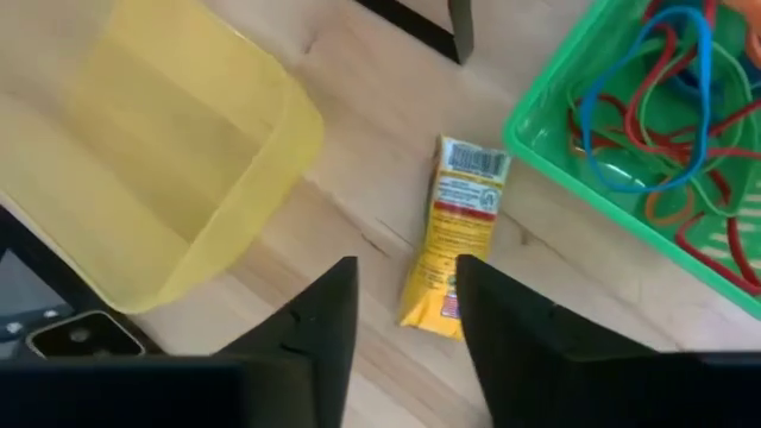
> What's the hand-relative offset to the yellow packet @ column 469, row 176?
3.0 cm to the right; 1.0 cm up; 7.7 cm forward
> What's the forward offset of the yellow bin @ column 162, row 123 from the fingertips along the tool axis?
About 14.5 cm
> Work out how far left or right the yellow bin is from the claw.
14.5 cm to the left
> In image space from the wrist cam, does the gripper go up or down toward the yellow bin?
Up
